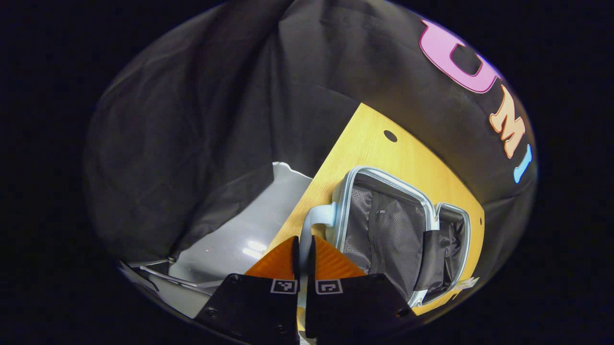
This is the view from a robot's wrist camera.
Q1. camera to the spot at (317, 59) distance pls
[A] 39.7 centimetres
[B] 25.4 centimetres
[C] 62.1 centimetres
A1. A

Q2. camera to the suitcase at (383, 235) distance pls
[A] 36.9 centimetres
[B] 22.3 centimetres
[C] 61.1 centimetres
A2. B

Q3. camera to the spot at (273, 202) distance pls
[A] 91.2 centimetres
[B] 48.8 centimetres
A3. A

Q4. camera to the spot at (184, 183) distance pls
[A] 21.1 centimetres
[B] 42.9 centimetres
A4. B

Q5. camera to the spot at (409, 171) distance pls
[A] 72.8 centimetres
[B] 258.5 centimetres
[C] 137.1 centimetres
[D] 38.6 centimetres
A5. D

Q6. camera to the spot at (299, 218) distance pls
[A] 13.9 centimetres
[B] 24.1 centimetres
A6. B

